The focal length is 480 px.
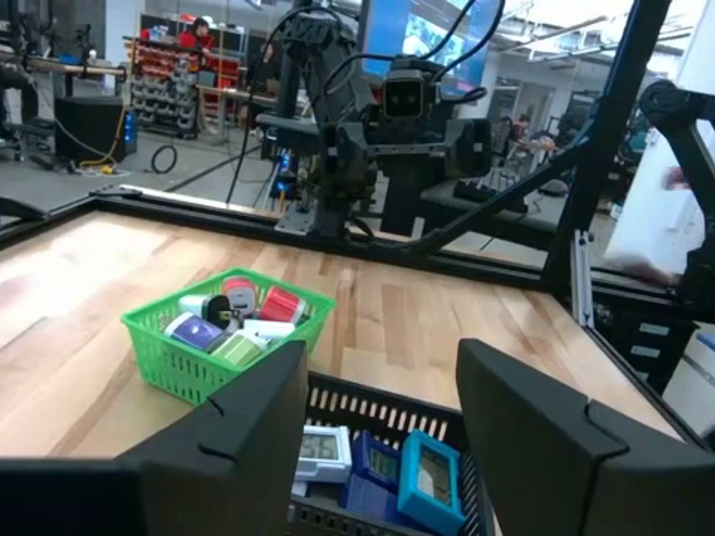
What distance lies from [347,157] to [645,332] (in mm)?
575

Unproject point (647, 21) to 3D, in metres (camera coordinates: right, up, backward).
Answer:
(0.377, 0.321, -0.637)

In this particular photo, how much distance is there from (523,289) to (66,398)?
642 mm

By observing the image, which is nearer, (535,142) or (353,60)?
(353,60)

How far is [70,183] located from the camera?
372.1cm

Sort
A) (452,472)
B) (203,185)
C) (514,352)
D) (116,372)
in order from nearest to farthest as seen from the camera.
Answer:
(452,472) < (116,372) < (514,352) < (203,185)

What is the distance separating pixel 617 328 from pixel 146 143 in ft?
17.871

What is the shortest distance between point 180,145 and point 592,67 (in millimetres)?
4115

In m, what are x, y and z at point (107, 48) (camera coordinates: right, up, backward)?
(-2.416, 2.125, -4.573)

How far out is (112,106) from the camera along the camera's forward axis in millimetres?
4253

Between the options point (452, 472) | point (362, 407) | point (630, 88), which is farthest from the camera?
point (630, 88)

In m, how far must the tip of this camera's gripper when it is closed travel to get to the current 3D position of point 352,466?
0.205

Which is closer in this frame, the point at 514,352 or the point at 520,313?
the point at 514,352

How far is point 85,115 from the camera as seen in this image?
4141mm

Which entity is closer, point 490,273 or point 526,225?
point 490,273

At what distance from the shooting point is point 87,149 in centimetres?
418.9

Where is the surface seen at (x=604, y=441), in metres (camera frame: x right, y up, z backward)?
(0.032, -0.022, -0.062)

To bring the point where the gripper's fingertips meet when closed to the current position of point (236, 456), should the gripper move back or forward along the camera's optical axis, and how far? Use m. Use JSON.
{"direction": "back", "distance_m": 0.052}

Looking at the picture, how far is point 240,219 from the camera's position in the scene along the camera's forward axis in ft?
2.574

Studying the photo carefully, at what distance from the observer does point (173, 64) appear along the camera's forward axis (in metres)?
4.697

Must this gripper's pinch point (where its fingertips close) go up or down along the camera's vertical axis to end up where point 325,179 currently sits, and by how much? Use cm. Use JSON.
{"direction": "up", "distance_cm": 14.9}

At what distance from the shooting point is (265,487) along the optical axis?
0.069 metres

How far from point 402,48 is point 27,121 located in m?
4.235

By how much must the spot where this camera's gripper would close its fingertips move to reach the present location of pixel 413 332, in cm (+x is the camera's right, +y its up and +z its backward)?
(5.6, -5.4, -44.0)

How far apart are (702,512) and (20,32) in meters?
4.959

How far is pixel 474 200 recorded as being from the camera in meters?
1.034

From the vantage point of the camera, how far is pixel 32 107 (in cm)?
410.4
